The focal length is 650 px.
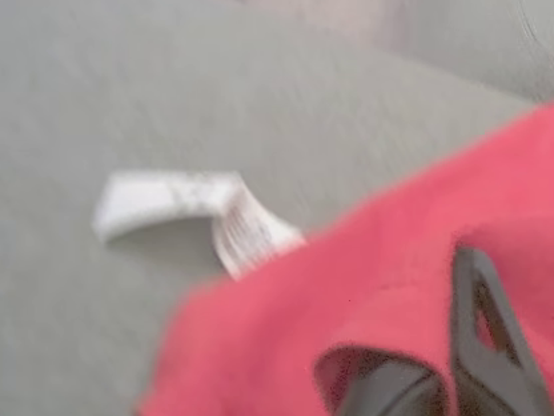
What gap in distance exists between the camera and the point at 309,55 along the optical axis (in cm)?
28.5

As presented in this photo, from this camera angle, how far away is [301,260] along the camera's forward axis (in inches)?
6.42

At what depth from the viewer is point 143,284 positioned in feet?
0.557

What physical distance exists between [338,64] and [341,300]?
0.496 ft

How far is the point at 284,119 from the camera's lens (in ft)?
0.783

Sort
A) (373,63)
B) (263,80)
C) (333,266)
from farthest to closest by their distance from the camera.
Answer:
(373,63) > (263,80) > (333,266)

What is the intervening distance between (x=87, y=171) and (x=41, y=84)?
0.148 ft

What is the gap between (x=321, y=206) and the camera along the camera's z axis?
8.03 inches

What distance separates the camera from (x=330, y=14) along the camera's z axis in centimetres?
118.4

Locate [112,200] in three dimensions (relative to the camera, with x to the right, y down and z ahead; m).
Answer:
(-0.042, -0.002, 0.190)

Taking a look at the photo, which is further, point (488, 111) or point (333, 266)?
point (488, 111)

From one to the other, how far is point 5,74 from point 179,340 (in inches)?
4.69

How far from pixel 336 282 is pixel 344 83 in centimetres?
12.9

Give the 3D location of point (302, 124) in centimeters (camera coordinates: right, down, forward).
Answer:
(1.0, -3.0, 23.8)

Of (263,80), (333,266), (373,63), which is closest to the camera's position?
(333,266)

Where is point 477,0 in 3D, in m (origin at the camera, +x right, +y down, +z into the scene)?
(0.196, -0.207, 0.626)

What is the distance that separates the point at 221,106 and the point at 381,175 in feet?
0.197

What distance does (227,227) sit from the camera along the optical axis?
7.41 inches

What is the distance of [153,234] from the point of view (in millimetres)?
184

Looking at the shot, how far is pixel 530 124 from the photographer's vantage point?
24.9 centimetres

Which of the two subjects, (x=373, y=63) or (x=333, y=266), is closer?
(x=333, y=266)

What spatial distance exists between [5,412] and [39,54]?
0.445 ft
